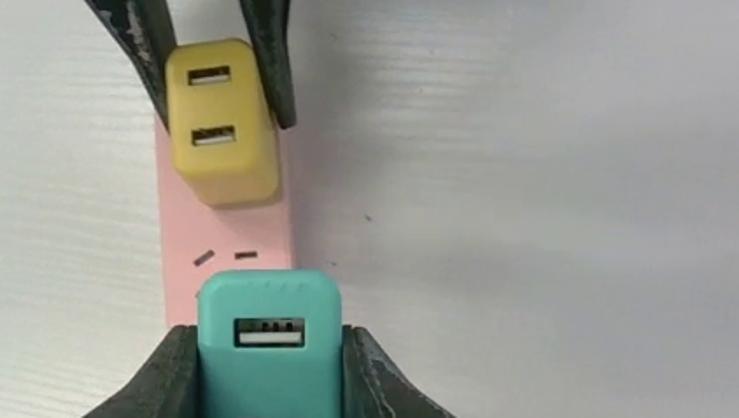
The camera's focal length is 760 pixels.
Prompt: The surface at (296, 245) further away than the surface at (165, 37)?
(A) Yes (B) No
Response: A

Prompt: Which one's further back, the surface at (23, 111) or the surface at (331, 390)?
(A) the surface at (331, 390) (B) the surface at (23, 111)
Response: B

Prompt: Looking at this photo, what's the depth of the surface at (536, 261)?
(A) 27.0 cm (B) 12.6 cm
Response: A

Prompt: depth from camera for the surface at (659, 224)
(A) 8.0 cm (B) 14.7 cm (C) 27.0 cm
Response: C

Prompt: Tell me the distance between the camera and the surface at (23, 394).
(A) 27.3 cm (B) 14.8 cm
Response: A

